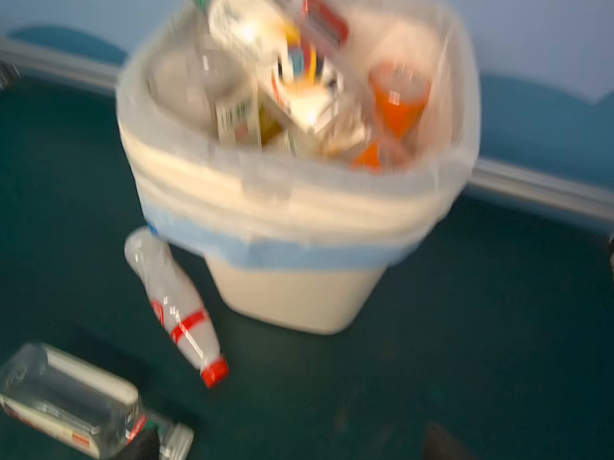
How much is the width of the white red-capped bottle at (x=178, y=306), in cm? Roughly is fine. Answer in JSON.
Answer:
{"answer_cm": 6}
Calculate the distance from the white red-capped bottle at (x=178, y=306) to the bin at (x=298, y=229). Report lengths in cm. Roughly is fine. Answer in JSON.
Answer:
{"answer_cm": 25}
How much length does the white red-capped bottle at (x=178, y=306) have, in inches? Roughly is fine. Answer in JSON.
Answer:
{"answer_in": 8}
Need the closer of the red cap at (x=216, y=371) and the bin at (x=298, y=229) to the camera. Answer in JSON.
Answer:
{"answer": "bin"}
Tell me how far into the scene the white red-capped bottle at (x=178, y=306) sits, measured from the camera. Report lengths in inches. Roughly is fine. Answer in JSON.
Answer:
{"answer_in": 17}
